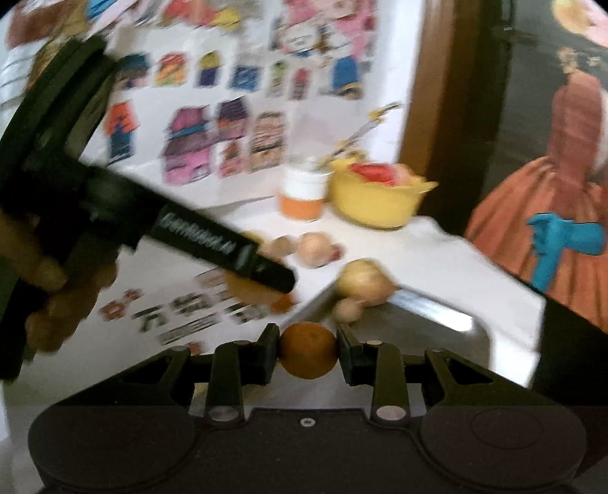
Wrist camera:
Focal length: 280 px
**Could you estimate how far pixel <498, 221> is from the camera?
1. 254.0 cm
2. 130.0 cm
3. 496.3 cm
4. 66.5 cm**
4

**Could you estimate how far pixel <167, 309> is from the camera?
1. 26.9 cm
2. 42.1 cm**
1

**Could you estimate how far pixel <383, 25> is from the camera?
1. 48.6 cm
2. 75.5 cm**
1

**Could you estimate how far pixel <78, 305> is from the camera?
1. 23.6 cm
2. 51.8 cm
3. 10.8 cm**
3

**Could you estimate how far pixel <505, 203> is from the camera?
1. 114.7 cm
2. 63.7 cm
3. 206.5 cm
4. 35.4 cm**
2

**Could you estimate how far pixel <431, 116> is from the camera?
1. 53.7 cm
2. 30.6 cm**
1

